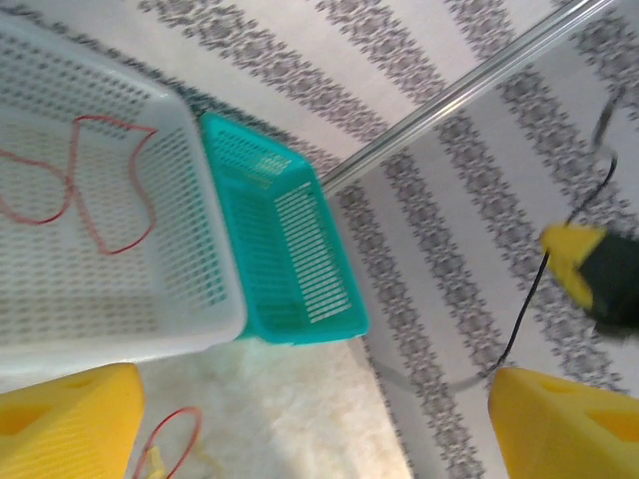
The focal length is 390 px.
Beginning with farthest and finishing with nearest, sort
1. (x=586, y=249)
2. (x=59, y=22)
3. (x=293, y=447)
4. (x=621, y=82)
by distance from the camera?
(x=621, y=82)
(x=293, y=447)
(x=59, y=22)
(x=586, y=249)

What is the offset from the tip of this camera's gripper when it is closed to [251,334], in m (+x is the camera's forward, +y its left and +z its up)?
(0.360, 0.072, -0.072)

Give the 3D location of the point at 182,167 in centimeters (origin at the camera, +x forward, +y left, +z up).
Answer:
(50.6, 16.9, 9.8)

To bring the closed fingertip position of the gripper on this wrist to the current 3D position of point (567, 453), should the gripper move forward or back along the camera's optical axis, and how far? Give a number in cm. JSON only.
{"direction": "back", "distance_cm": 2.6}

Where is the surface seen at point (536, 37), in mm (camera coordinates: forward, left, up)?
(689, -397, 365)

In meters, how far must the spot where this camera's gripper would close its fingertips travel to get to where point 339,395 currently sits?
0.616

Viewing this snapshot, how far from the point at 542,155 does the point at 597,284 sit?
505 mm

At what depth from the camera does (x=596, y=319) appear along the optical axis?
0.962 ft

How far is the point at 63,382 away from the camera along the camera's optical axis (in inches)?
3.15

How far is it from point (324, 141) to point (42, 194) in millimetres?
524

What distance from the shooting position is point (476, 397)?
72.5cm

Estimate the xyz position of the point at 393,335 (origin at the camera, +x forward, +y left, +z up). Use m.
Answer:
(0.834, -0.172, -0.197)

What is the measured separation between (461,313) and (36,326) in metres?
0.675

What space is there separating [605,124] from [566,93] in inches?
3.33

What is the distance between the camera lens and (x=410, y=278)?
822mm

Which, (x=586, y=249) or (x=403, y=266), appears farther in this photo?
(x=403, y=266)

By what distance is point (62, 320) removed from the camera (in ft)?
1.253

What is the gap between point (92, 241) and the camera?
1.457ft

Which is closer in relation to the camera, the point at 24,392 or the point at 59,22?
the point at 24,392

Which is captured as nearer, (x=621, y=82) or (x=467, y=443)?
(x=621, y=82)

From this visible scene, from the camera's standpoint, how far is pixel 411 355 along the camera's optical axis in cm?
80.6

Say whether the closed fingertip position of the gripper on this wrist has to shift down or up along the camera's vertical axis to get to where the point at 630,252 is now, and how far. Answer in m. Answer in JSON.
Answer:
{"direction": "up", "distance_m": 0.027}

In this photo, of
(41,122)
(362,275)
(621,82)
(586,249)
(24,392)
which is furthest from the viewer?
(362,275)

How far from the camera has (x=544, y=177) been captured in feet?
2.261

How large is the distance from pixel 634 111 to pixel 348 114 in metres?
0.465

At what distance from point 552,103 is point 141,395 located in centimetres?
80.7

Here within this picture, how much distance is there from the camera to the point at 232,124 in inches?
23.67
